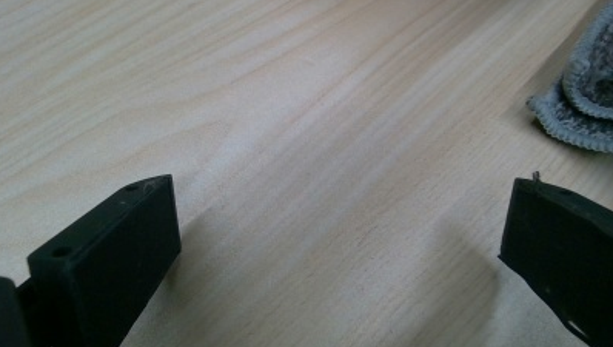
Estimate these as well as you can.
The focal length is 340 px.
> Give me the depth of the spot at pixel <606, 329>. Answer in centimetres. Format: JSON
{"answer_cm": 6.0}
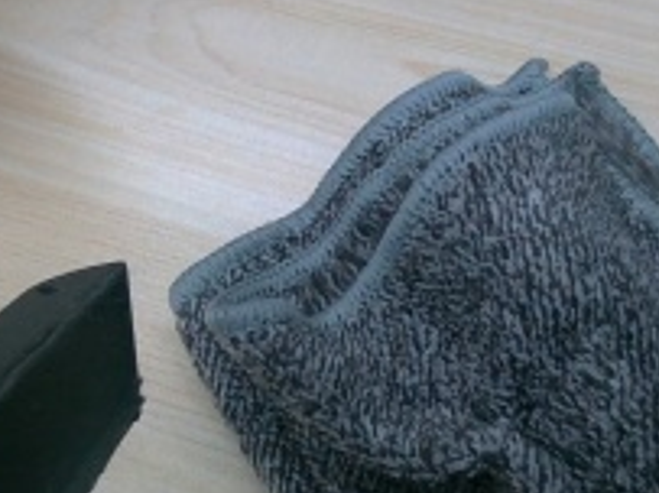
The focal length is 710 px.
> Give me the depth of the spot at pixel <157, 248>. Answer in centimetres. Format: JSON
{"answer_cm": 18.4}
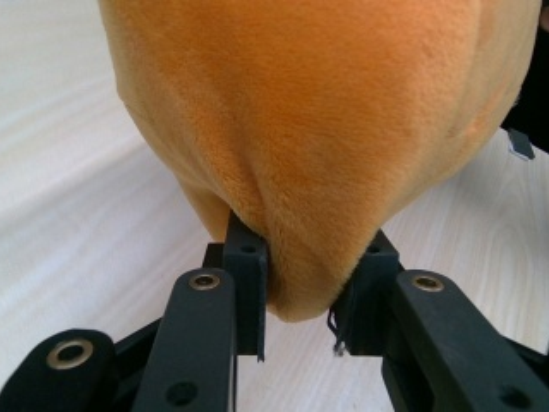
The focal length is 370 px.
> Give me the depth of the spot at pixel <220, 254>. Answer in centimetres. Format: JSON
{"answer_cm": 8.8}
